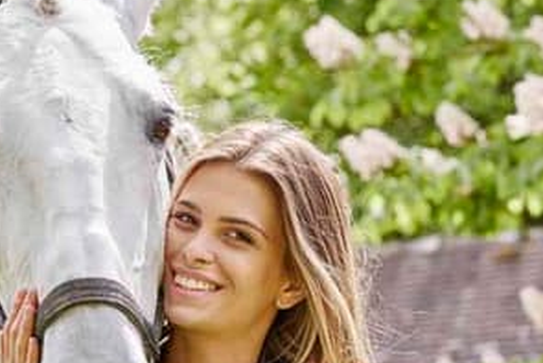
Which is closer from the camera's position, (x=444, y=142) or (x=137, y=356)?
(x=137, y=356)

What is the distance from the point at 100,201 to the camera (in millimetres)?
5509

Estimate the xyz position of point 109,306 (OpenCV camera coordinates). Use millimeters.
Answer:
(-223, 172, 5272)

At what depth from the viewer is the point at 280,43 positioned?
23900mm

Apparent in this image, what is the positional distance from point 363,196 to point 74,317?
1171 cm

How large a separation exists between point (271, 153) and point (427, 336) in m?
27.9

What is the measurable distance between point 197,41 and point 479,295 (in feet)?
11.2

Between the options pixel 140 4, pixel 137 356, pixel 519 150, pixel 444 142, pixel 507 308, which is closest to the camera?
pixel 137 356

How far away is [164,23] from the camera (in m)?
34.6

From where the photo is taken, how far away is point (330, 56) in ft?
57.8

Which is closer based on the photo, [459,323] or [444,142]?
[444,142]

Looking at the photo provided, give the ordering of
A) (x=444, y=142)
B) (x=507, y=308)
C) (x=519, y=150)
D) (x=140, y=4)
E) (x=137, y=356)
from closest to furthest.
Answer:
(x=137, y=356) < (x=140, y=4) < (x=519, y=150) < (x=444, y=142) < (x=507, y=308)

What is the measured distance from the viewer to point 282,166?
606 centimetres

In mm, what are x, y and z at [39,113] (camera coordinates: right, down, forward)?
(-340, -100, 5612)

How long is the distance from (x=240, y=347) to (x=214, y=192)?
0.87ft

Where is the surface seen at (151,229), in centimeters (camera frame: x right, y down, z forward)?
(-18, 7, 575)

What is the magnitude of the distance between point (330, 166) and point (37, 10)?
1.98ft

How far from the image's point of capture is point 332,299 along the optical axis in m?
6.09

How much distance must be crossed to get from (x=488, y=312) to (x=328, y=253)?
91.1 feet

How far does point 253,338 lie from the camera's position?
611cm

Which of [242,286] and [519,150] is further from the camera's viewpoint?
[519,150]

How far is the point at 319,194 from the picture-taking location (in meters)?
6.14

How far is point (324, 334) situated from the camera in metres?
6.09
